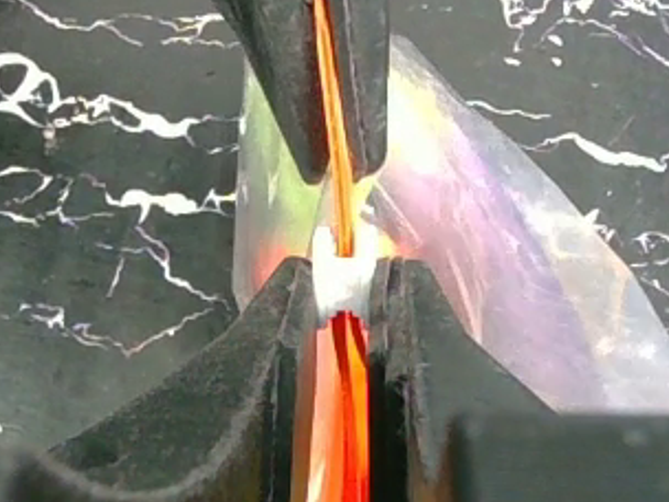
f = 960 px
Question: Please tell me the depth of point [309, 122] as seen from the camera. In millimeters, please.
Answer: 145 mm

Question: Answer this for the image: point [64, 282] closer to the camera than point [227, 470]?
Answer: nope

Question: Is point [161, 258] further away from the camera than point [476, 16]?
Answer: nope

